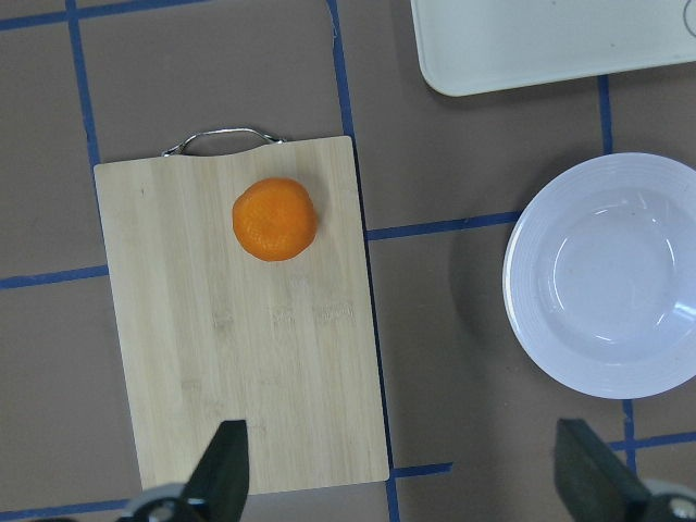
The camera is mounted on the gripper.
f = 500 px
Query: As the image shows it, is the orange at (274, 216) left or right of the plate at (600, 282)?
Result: left
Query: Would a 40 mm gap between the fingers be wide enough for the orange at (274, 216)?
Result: no
